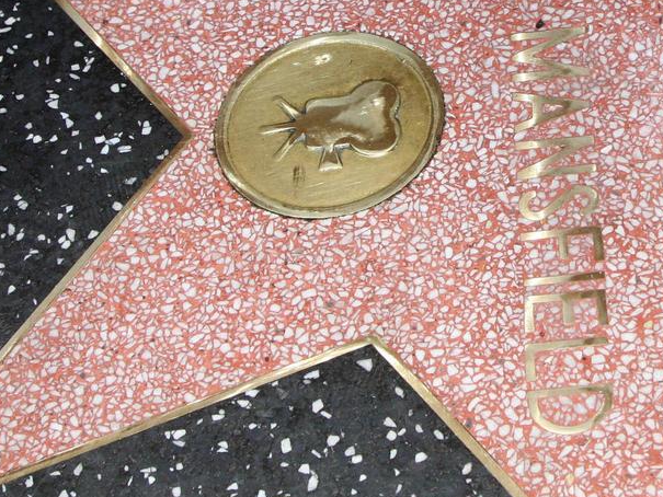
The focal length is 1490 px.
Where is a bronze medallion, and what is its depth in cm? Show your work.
Position in the image: (329, 125)
Edges: (217, 157), (442, 93)
Size in the image = √((442 − 217)² + (157 − 93)²) = 234 px
Physical size ≈ 15.4 cm
Distance from the camera = focal length × physical size / size in the image = 1490 × 15.4 / 234 = 98.1 cm
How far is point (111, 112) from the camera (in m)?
1.022
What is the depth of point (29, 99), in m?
1.034
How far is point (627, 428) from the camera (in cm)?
88.3
